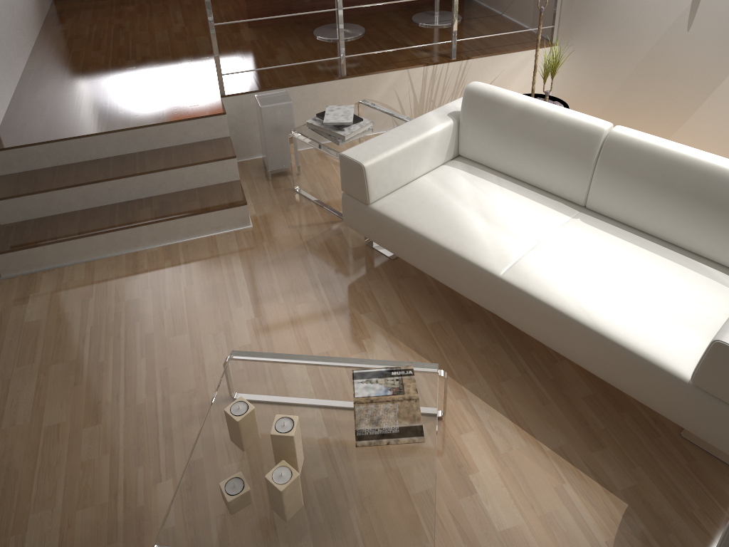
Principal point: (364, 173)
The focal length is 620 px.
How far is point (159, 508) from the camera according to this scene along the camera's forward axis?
6.47ft

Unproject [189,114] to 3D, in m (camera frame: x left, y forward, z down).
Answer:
(0.98, 3.49, -0.33)

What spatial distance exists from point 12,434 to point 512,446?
1769mm

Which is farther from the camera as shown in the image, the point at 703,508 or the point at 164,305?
the point at 164,305

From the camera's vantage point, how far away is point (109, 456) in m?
2.14

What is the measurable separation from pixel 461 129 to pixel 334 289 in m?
0.97

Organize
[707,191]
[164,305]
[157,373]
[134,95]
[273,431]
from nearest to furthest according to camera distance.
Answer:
[273,431] < [707,191] < [157,373] < [164,305] < [134,95]

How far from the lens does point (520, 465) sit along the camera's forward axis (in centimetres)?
206

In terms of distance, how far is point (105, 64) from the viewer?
13.9 ft

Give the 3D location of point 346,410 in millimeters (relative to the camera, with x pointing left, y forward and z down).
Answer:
(57, 1969, 748)

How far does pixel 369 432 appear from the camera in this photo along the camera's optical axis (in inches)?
72.9

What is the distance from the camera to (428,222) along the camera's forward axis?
2601 mm

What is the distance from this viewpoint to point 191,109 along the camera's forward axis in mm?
3543

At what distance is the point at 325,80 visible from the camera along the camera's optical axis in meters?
3.87

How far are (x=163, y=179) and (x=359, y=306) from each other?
1.30 meters

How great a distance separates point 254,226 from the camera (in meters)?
3.31

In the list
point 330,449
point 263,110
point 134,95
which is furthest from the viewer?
point 134,95

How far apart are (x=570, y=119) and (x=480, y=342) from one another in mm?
1002

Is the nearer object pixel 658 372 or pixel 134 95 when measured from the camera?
pixel 658 372

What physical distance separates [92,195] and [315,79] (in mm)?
1458

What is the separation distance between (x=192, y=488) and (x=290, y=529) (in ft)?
1.03

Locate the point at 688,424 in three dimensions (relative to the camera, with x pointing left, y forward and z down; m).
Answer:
(-0.99, 1.91, 0.77)

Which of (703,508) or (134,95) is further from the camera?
(134,95)
